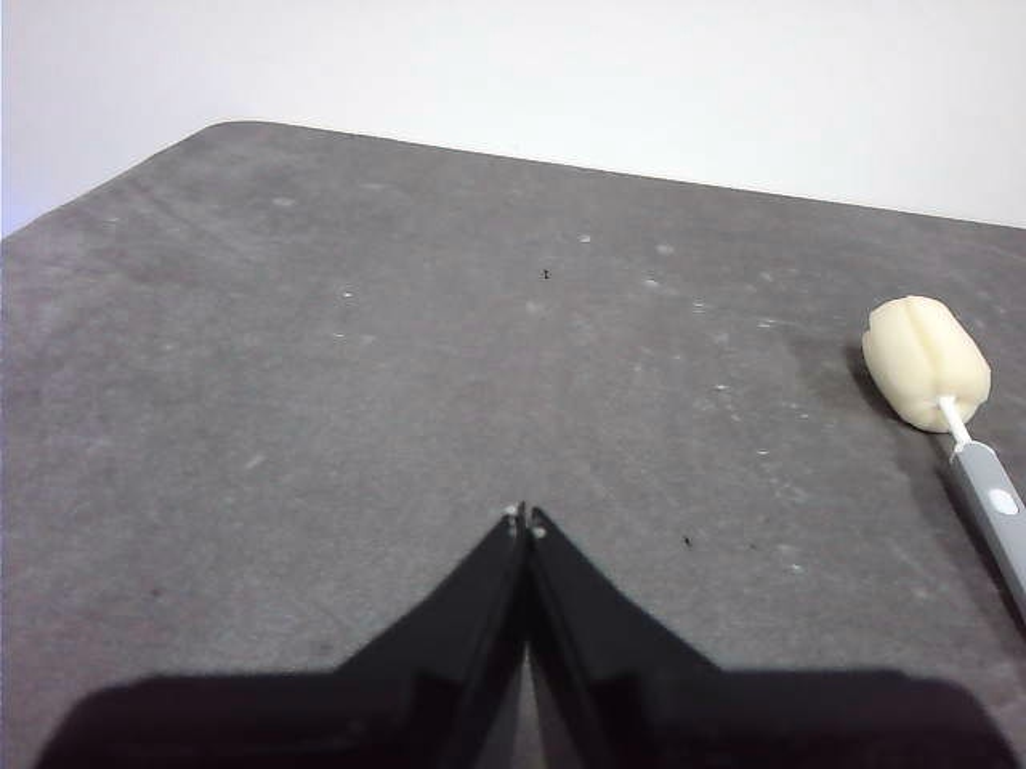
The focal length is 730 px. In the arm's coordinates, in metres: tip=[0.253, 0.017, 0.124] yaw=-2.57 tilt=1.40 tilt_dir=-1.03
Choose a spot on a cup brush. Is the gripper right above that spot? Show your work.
Cup brush: pixel (949, 414)
Going straight down, the gripper lands: below the picture
Error right in the picture ≈ 0.233 m
Error up in the picture ≈ 0.216 m
Picture right, in the arm's axes = (cos(yaw), sin(yaw)) = (cos(-2.57), sin(-2.57)) = (-0.841, -0.541)
Picture up, in the arm's axes = (-sin(yaw), cos(yaw)) = (0.541, -0.841)
Move = error right * picture right + error up * picture up = 0.233 * (-0.841, -0.541) + 0.216 * (0.541, -0.841) = (-0.079, -0.308) m
Target = tip + move = (0.253, 0.017) + (-0.079, -0.308) = (0.174, -0.291) m
Distance to move = sqrt((-0.079)^2 + (-0.308)^2) = 0.318 m
Lined up (within 0.02 m)? 0.318 >= 0.02, so no
